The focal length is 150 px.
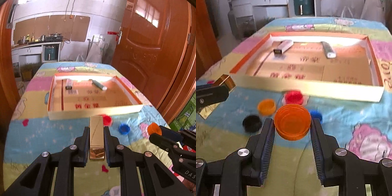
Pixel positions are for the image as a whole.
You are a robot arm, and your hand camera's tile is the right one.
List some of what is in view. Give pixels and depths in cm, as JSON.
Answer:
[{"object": "orange bottle cap", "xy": [293, 121], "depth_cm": 12.1}, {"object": "gold box", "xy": [225, 82], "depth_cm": 17.2}, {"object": "tray", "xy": [309, 87], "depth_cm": 26.0}]

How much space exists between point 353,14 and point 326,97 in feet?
4.314

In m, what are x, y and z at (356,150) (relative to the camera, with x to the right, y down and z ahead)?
(0.083, 0.072, 0.187)

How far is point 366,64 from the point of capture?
0.317m

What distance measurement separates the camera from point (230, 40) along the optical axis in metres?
2.384

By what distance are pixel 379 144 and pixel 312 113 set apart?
0.364 ft

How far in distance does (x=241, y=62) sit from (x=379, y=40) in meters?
0.424

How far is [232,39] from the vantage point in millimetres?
2394

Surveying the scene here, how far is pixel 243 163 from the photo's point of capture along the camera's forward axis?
0.071 meters

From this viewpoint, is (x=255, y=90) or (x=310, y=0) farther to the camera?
(x=310, y=0)

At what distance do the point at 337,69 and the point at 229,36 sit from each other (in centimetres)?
277.0

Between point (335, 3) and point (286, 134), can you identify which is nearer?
point (286, 134)

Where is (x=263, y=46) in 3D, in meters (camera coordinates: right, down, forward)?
(-0.088, -0.148, 0.424)

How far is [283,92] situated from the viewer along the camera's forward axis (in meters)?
0.286

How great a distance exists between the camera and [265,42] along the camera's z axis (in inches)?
16.97

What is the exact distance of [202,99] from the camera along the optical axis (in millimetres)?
137

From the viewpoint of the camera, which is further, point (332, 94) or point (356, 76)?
point (356, 76)

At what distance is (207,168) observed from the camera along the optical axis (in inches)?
2.53
